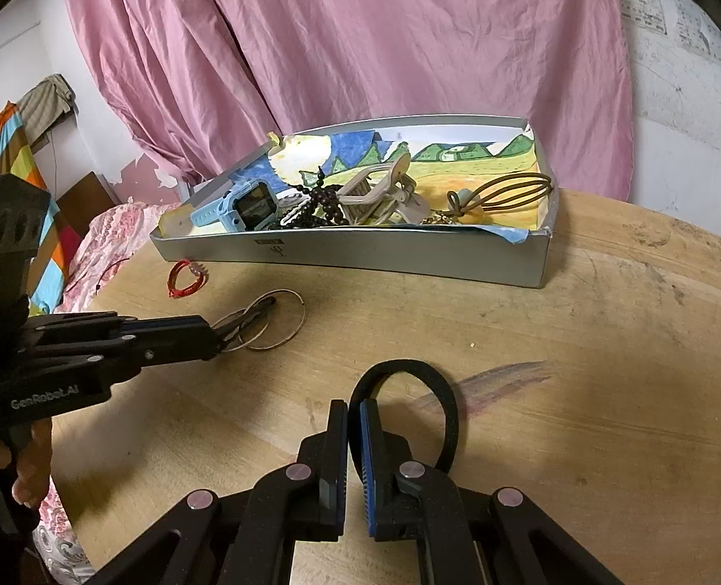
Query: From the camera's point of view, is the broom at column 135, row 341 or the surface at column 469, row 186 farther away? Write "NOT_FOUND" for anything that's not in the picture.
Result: NOT_FOUND
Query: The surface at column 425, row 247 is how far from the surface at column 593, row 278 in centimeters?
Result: 10.3
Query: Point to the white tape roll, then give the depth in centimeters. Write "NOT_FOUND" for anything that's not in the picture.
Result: NOT_FOUND
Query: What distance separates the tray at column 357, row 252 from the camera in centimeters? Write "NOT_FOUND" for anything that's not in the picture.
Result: 18.2
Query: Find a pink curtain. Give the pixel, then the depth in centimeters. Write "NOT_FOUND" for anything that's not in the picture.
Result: column 357, row 63, 66.7 cm
